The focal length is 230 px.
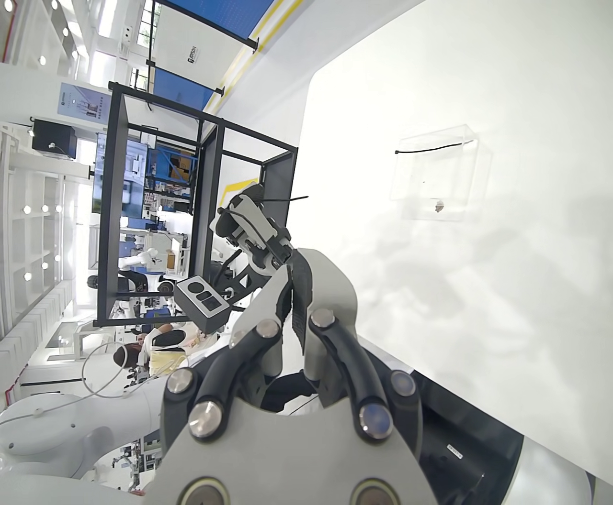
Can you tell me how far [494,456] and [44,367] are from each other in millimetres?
5341

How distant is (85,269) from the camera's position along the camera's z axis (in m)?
4.291

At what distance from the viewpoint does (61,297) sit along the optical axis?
4.028 meters

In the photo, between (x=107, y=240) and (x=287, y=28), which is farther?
(x=287, y=28)

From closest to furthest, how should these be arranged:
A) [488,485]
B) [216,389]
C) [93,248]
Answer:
[216,389] → [488,485] → [93,248]

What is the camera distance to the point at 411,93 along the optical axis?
378mm

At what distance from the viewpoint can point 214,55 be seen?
9.268 feet

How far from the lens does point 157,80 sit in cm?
315.8

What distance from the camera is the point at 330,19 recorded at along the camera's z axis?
1578 millimetres

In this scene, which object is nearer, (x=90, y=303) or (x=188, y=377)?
(x=188, y=377)

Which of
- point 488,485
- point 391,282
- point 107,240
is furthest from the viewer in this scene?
point 107,240

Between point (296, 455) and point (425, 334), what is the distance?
347mm

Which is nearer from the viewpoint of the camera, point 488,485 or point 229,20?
point 488,485

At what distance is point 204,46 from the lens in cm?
269.3

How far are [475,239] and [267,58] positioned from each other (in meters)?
2.998

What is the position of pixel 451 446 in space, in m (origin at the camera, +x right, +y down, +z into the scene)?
(0.401, 0.510, 0.556)

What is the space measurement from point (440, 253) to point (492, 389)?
0.177 m

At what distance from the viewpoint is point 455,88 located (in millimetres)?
319

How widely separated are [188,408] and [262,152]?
238.8cm

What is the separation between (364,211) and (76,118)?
189.14 inches

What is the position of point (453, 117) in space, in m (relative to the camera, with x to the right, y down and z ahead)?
(0.230, -0.195, 0.320)

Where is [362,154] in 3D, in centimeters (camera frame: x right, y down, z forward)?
(13.1, -19.2, 46.0)

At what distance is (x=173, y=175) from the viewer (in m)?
3.740
